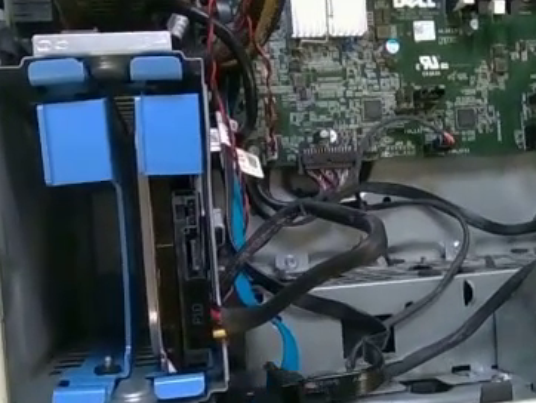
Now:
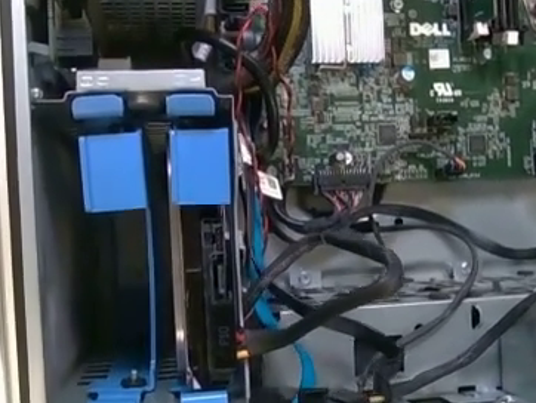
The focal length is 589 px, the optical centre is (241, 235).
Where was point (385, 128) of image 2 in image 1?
[370, 103]
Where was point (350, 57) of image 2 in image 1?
[331, 30]
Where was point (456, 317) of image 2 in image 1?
[448, 294]
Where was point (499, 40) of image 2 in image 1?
[486, 9]
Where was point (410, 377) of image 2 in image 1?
[401, 357]
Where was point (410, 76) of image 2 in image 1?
[395, 49]
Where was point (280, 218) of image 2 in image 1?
[263, 199]
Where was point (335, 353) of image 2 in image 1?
[322, 334]
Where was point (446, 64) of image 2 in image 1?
[431, 36]
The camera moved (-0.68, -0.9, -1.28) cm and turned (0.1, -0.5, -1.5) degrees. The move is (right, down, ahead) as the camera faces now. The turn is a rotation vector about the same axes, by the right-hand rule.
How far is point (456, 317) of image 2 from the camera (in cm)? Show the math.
In image 1: (448, 294)
Lens distortion: small
Without the rotation = (448, 294) rotated by (-0.1, 0.5, 1.5) degrees = (452, 301)
Disparity in y = 301 - 317 = -16 px
Pixels from centre = 301 - 235 = 66 px
Depth = (focal length * move down - pixels from centre * move ahead) / disparity = (589 * (-0.9) - 66 * (-1.28)) / (-16) = (-530.1 - (-84.48)) / (-16) = -445.62 / (-16) = 27.9 cm
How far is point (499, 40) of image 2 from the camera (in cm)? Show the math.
In image 1: (486, 9)
Lens distortion: small
Without the rotation = (486, 9) rotated by (-0.1, 0.5, 1.5) degrees = (498, 16)
Disparity in y = 16 - 40 = -24 px
Pixels from centre = 16 - 235 = -219 px
Depth = (focal length * move down - pixels from centre * move ahead) / disparity = (589 * (-0.9) - (-219) * (-1.28)) / (-24) = (-530.1 - 280.32) / (-24) = -810.42 / (-24) = 33.8 cm
